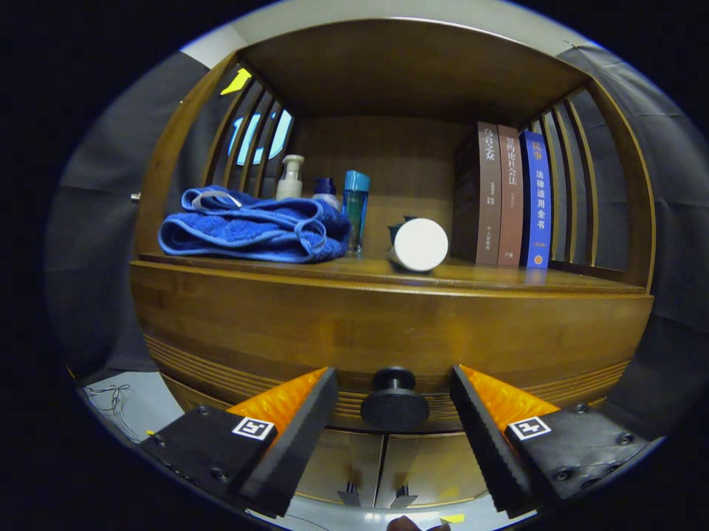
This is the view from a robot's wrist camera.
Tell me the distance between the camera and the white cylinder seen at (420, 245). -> 0.160 metres
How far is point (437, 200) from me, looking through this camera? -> 0.452 metres
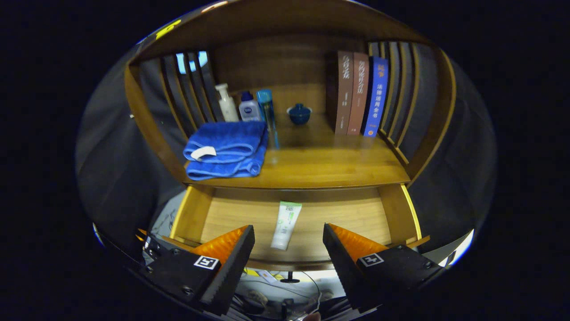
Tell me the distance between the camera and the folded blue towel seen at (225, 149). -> 0.270 metres
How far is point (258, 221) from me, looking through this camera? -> 0.328 metres
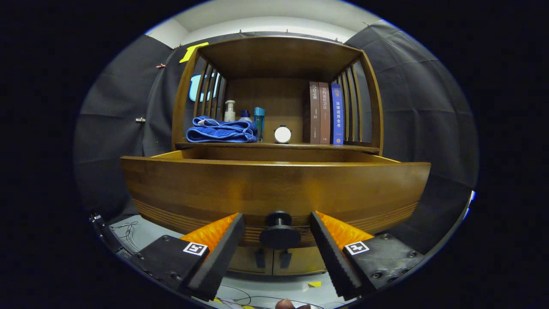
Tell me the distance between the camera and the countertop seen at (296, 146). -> 0.292 metres
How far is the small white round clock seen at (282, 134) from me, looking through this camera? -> 0.318 metres
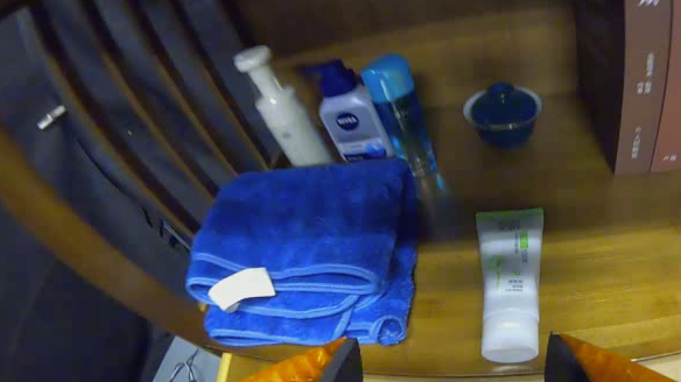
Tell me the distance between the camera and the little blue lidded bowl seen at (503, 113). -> 0.318 metres
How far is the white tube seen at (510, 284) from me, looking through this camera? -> 0.218 metres
